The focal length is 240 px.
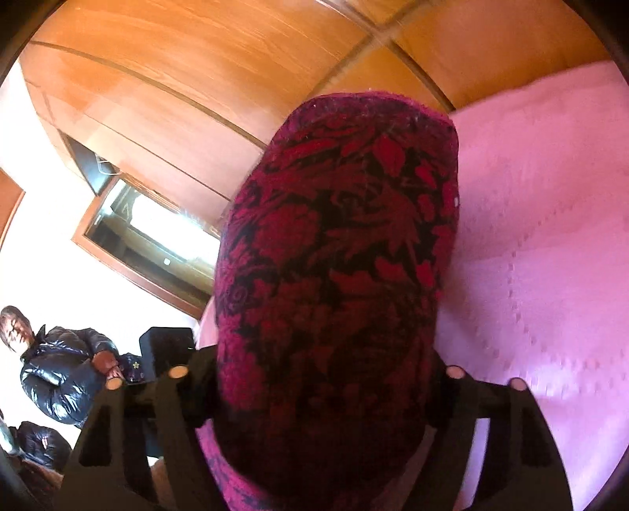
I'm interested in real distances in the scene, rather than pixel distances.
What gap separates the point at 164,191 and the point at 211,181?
1.218ft

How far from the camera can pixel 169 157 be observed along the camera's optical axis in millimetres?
713

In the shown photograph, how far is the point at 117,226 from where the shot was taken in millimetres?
2295

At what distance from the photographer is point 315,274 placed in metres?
0.072

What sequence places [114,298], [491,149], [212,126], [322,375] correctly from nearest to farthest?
[322,375] < [491,149] < [212,126] < [114,298]

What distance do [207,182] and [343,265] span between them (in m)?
0.879

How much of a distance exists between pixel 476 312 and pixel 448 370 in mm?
68

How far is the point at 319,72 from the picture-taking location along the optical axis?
305mm

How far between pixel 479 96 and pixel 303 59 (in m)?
0.274

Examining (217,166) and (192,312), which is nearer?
(217,166)

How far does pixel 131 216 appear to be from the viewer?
2.327 metres

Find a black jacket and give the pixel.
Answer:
(59, 370)

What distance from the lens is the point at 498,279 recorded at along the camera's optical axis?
11.8 cm

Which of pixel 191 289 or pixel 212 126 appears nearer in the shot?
pixel 212 126

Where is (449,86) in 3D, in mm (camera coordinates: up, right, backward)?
(241, 187, -228)

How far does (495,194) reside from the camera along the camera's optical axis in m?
0.147

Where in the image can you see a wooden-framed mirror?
(149, 232)

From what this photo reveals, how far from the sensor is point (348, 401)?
0.061 meters

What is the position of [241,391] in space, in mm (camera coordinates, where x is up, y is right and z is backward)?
(-42, -23, -67)
